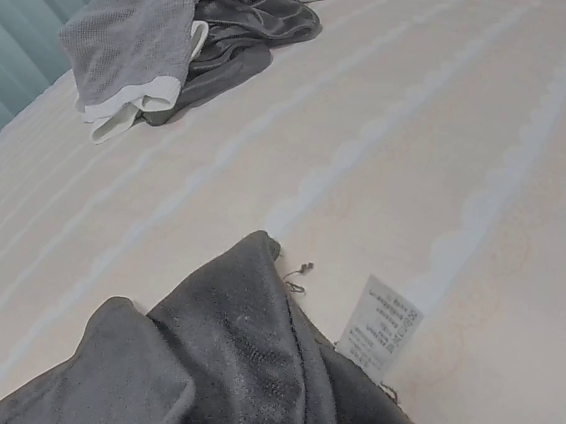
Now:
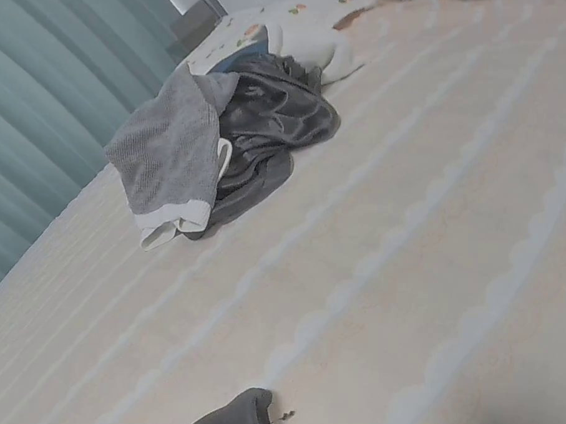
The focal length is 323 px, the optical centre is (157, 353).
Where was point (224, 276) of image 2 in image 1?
[199, 148]
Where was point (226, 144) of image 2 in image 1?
[202, 24]
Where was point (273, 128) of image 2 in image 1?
[252, 21]
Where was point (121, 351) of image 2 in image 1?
[69, 239]
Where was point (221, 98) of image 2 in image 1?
out of view
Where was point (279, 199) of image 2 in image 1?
[259, 83]
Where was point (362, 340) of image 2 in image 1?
[383, 190]
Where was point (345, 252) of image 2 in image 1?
[345, 118]
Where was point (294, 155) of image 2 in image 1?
[272, 50]
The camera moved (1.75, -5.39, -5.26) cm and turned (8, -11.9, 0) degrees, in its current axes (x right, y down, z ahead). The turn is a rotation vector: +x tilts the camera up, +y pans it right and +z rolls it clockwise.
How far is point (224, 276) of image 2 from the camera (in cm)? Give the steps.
In image 1: (199, 148)
Lens distortion: too large to triangulate
Depth by eye ≈ 27.4 cm
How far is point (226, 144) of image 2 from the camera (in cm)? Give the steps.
In image 1: (202, 24)
Lens distortion: too large to triangulate
Depth by eye ≈ 29.3 cm
